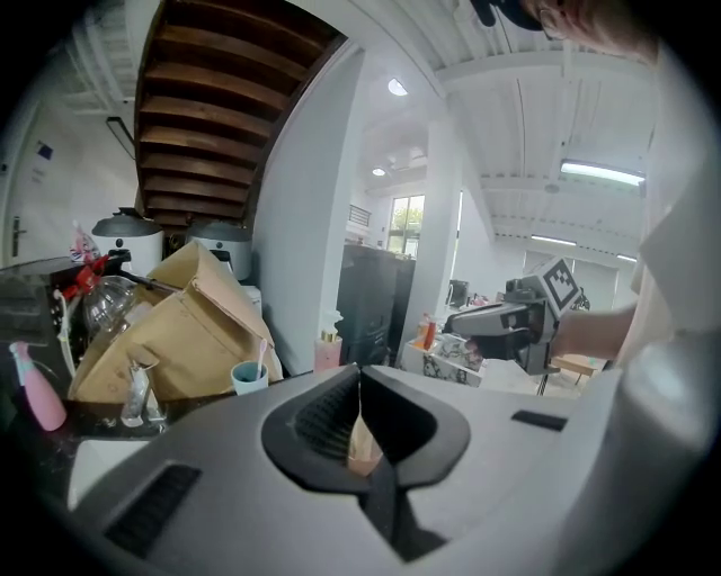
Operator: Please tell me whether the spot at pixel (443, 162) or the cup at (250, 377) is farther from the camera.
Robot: spot at pixel (443, 162)
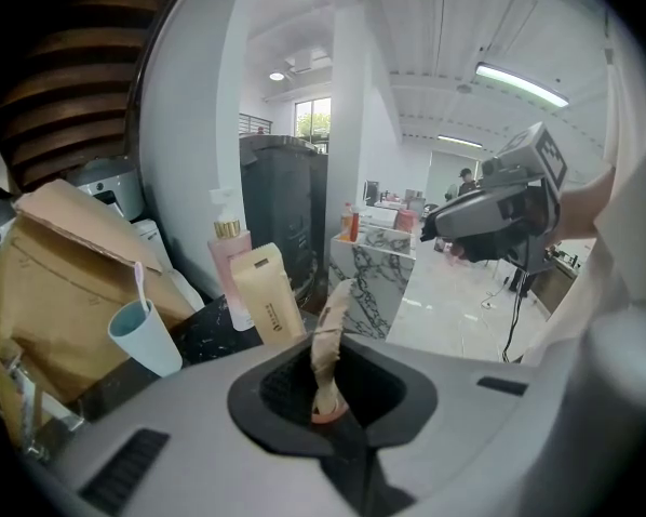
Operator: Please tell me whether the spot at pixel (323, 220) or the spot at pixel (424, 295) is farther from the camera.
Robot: spot at pixel (424, 295)
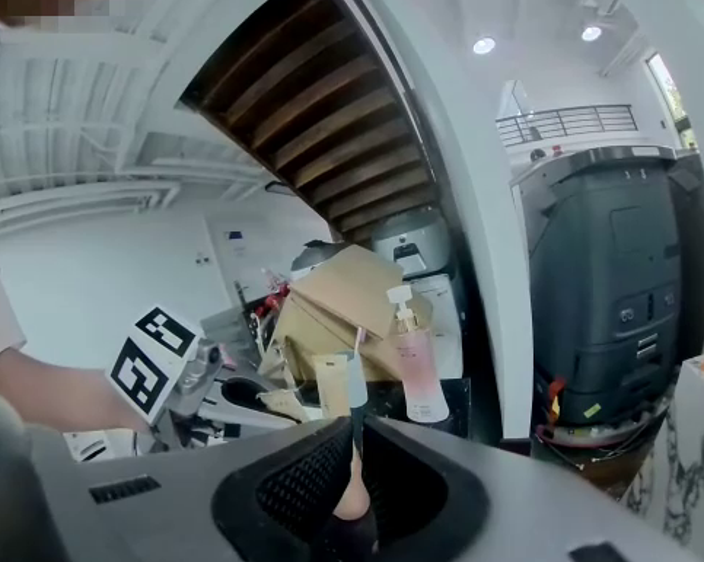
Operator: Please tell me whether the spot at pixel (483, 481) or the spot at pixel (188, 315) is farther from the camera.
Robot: spot at pixel (188, 315)
